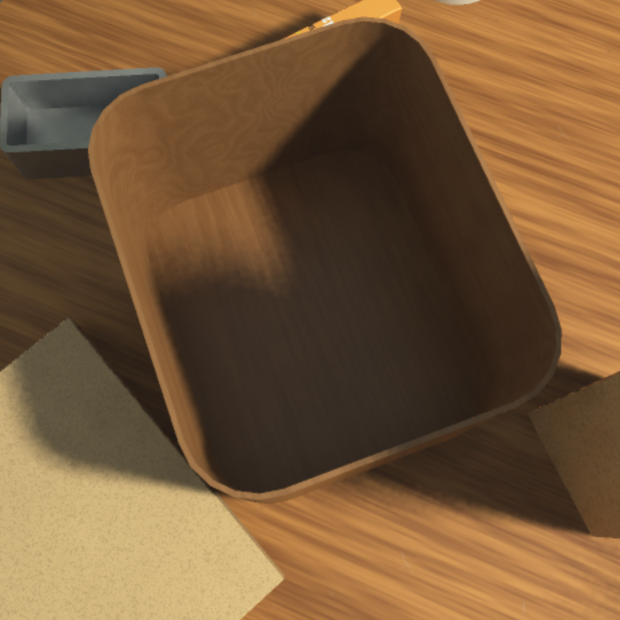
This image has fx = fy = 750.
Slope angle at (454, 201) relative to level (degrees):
90 degrees
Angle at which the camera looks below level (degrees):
75 degrees
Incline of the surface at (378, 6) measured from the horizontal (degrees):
0 degrees
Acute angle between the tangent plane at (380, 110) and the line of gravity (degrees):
0 degrees
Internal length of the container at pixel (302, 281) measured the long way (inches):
7.0 inches
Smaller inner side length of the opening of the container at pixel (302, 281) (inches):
5.9 inches
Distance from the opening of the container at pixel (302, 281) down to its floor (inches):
4.7 inches
